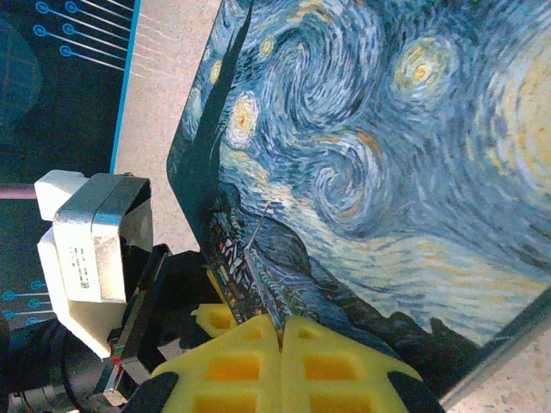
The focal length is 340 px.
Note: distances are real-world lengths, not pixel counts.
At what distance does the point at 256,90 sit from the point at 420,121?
71 mm

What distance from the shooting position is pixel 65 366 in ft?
0.539

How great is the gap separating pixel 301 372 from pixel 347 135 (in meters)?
0.061

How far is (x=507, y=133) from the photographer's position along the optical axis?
0.062 metres

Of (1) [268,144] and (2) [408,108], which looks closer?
(2) [408,108]

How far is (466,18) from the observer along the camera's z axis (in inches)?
2.77

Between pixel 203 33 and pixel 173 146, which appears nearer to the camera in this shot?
pixel 173 146

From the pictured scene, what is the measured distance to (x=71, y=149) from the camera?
24.51 inches

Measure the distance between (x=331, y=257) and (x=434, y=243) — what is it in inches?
1.15

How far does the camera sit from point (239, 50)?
5.59 inches

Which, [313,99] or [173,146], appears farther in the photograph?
[173,146]

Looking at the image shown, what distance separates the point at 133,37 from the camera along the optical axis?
609 millimetres

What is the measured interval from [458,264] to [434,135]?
0.028 meters

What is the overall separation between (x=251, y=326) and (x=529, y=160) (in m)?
0.068

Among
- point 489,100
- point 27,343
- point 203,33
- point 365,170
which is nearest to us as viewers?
point 489,100

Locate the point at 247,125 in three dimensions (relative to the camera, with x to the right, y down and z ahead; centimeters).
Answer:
(-1.1, -3.3, 13.2)

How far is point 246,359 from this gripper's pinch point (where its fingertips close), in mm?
23

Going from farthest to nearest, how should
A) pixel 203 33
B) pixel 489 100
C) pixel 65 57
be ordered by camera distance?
pixel 65 57 → pixel 203 33 → pixel 489 100

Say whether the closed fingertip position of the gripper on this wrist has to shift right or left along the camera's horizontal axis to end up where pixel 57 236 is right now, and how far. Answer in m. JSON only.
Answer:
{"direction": "left", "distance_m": 0.079}

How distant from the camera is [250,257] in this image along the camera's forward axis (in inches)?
4.81

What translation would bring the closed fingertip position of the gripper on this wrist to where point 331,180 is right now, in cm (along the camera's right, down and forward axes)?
(1.4, -4.3, 0.3)

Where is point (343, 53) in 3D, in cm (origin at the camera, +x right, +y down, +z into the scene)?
(1.9, -4.5, 9.6)

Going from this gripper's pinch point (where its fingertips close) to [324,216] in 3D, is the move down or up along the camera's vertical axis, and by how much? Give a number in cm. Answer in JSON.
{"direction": "up", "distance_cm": 3.3}

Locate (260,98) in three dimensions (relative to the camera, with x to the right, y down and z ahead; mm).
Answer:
(-6, -42, 127)

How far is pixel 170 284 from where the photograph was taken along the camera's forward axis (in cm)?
17.5

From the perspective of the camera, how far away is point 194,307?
0.155 metres

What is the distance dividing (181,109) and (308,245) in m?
0.329
